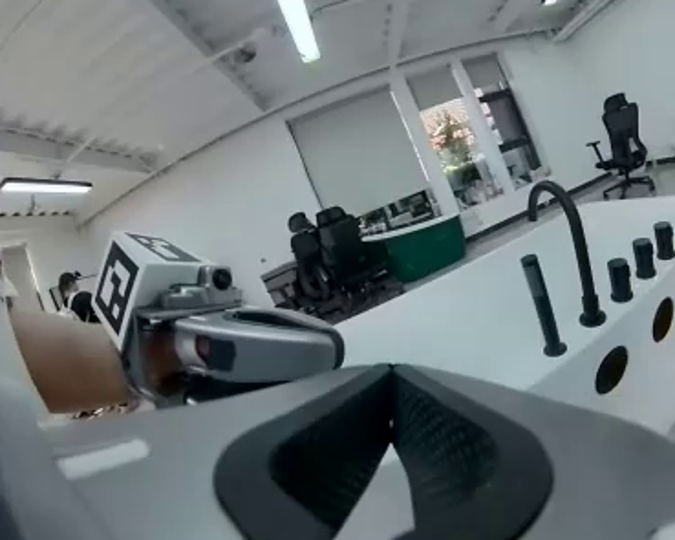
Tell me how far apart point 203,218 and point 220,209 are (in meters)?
0.292

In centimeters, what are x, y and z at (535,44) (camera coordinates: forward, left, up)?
(264.2, -289.5, 342.9)

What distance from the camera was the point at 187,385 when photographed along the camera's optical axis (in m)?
0.172

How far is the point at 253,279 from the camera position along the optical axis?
3.926 meters

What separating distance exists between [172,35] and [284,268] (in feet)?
7.973

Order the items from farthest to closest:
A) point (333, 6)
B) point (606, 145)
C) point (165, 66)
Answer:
point (606, 145) > point (165, 66) > point (333, 6)

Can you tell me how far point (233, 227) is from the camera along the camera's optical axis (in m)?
3.822

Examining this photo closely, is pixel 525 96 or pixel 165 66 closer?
pixel 165 66

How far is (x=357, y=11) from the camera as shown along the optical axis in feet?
6.780

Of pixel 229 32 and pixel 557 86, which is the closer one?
pixel 229 32

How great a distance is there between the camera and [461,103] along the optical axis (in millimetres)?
3230

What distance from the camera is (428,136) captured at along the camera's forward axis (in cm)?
340.6

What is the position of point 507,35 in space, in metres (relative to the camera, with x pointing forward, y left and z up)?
(2.625, -2.352, 3.411)

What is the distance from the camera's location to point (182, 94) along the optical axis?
8.117 ft

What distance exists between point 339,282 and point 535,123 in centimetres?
357.4

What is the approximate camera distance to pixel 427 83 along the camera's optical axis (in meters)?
3.227

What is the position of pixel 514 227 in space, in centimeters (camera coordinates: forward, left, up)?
(316.6, -236.7, 52.4)

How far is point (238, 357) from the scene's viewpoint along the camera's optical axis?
0.153 meters

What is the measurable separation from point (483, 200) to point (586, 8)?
3.252 meters

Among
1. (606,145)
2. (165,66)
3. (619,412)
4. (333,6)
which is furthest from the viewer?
(606,145)

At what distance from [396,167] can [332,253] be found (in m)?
1.649

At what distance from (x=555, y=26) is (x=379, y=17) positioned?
302.1 centimetres

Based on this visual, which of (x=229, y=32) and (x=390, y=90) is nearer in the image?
(x=229, y=32)
